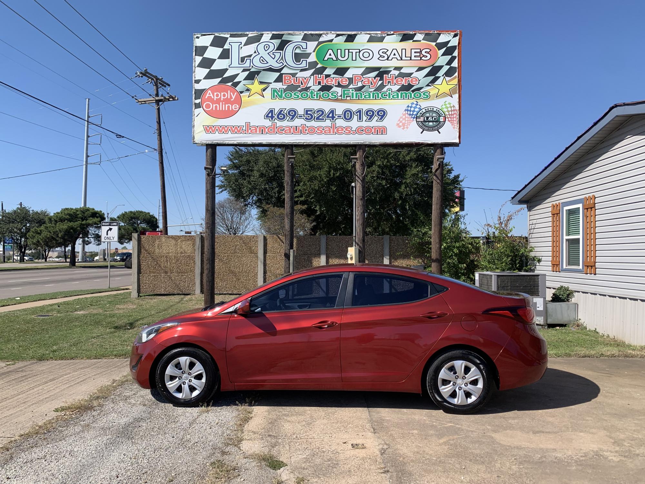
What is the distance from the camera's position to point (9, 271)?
3738 cm

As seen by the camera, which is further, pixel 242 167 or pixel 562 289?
pixel 242 167

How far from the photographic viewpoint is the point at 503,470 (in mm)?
3355

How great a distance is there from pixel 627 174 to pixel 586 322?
315cm

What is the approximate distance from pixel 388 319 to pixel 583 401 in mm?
2439

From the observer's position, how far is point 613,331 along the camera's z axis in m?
8.27

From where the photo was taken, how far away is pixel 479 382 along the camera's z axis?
14.5ft

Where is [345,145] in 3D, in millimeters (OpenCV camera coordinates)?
(513, -2178, 9742)

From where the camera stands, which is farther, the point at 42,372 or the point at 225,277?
the point at 225,277

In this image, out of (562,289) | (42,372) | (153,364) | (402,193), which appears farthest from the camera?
(402,193)

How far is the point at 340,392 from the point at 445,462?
192 cm

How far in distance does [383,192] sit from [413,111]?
7.31 metres

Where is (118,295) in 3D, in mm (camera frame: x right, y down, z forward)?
(-7488, 1944, 15836)

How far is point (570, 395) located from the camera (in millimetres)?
5023

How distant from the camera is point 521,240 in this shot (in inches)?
471

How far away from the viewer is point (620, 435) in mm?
3971

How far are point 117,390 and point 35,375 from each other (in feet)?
5.42

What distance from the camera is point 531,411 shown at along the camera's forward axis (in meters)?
4.57

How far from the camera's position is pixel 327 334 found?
4.54 meters

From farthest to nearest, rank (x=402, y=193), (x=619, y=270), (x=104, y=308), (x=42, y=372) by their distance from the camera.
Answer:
(x=402, y=193) → (x=104, y=308) → (x=619, y=270) → (x=42, y=372)

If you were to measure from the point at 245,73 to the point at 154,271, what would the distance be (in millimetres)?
8187

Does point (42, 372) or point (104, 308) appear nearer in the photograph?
point (42, 372)

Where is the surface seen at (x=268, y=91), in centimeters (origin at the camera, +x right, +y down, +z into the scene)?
(-120, -332, 955)
